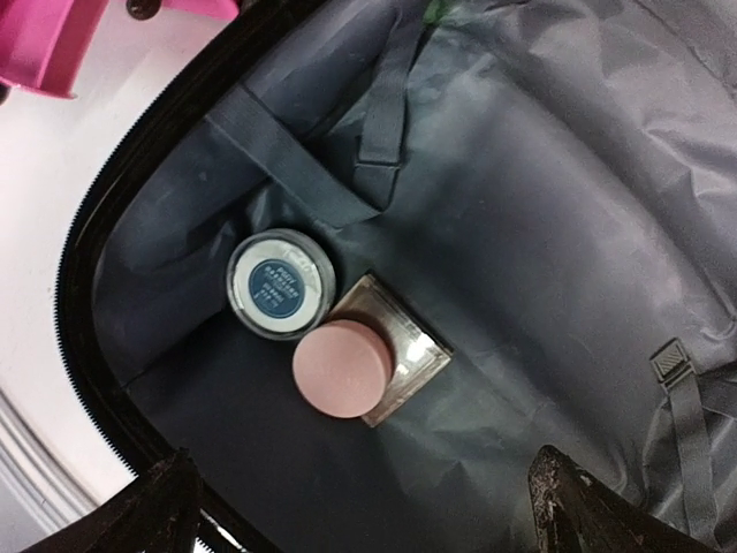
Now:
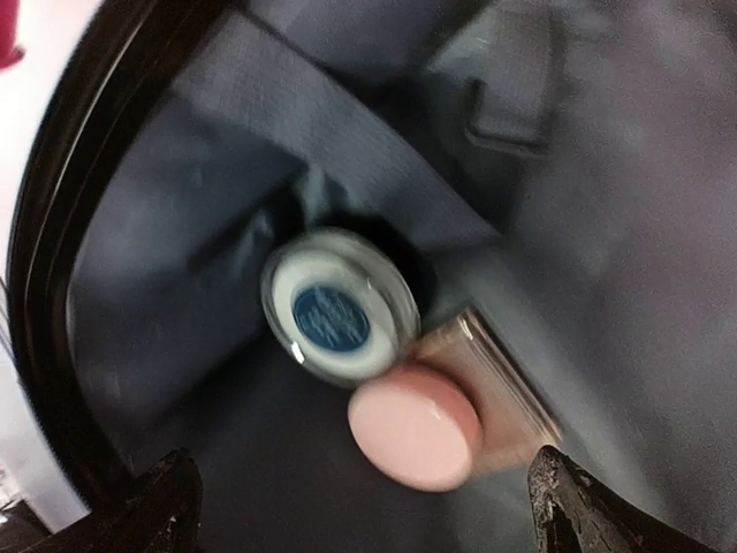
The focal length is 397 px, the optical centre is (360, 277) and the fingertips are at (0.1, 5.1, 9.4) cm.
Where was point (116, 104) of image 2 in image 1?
[167, 130]
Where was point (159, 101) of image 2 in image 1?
[195, 125]
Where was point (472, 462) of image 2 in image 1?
[386, 386]
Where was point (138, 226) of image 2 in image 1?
[164, 202]
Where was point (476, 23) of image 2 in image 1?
[358, 103]
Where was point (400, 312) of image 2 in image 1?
[324, 277]
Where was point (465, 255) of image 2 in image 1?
[362, 235]
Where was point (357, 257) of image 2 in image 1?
[295, 240]
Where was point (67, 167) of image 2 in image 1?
[132, 161]
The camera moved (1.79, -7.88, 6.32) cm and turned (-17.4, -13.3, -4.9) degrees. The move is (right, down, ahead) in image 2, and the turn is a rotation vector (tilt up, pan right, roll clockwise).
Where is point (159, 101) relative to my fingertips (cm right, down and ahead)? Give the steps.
Same point in image 1: (195, 125)
Lens distortion: large, but it has little effect on this depth
With the camera's turn undone = (195, 125) rotated by (17.4, 13.3, 4.9) degrees = (296, -32)
Shift in x = 296 - 159 = 137 px
Pixels from centre = 296 - 360 = -64 px
Depth = (focal length * move right - pixels from centre * move ahead) / shift = (397 * 1.79 - (-64) * 6.32) / 137 = (710.63 - (-404.48)) / 137 = 1115.11 / 137 = 8.1 cm
Right of the camera: about -4.9 cm
Down from the camera: about -4.3 cm
From the fingertips = (right, down, depth) - fingertips = (-4.9, -4.3, 8.1) - (0.1, 5.1, 9.4) = (-5.0, -9.4, -1.3) cm
If I closed now, would that point be between the fingertips? no
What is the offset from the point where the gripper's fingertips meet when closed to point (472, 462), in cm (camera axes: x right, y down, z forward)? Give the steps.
Same point in image 1: (386, 386)
Lens distortion: too large to triangulate
Depth by eye: about 14.4 cm
Right of the camera: about 4.5 cm
Down from the camera: about 7.4 cm
From the fingertips = (right, down, depth) - fingertips = (4.5, 7.4, 14.4) - (0.1, 5.1, 9.4) = (4.4, 2.3, 5.0) cm
If I closed now, would that point be between the fingertips? no
